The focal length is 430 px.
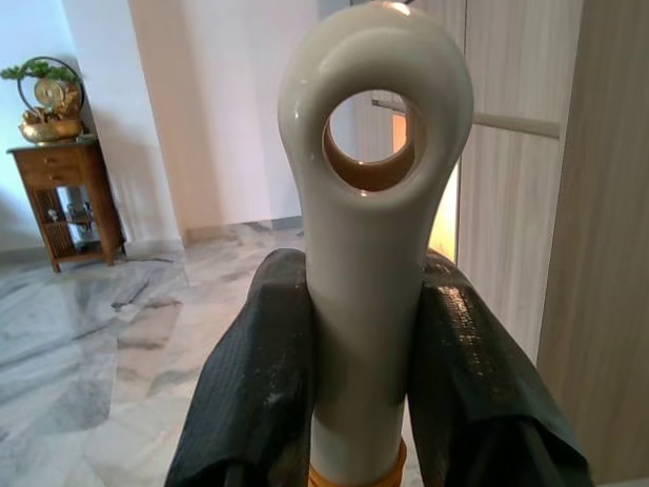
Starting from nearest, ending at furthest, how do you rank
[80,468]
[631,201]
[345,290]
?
[345,290]
[631,201]
[80,468]

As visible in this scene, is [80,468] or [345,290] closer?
[345,290]

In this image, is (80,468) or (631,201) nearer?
(631,201)

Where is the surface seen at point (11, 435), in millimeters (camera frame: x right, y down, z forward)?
(-842, 517, 1136)

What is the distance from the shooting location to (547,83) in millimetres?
661

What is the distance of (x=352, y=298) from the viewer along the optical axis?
2.64 inches

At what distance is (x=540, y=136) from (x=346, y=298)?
29.09 inches

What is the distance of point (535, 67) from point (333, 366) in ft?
2.51

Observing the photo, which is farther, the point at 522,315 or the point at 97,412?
the point at 97,412

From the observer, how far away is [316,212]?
7.0cm

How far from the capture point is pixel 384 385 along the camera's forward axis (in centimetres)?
7.9

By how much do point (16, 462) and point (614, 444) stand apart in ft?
4.50

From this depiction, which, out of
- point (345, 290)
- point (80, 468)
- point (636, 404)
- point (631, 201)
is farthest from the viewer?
point (80, 468)

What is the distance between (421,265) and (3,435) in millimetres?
1476

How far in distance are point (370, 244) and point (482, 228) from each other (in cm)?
92.7

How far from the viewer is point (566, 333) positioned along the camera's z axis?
763 mm

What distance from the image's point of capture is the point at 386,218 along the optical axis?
6.4 cm

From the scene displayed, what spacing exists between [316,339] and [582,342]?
0.86m

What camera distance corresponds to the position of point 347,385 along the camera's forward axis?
0.248 feet

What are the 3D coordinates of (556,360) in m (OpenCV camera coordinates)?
(0.429, 0.216, 0.778)

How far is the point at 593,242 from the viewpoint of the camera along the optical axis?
0.71m

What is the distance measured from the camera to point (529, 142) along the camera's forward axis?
0.72 m

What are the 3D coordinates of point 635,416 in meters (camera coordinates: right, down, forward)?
(0.613, 0.340, 0.831)
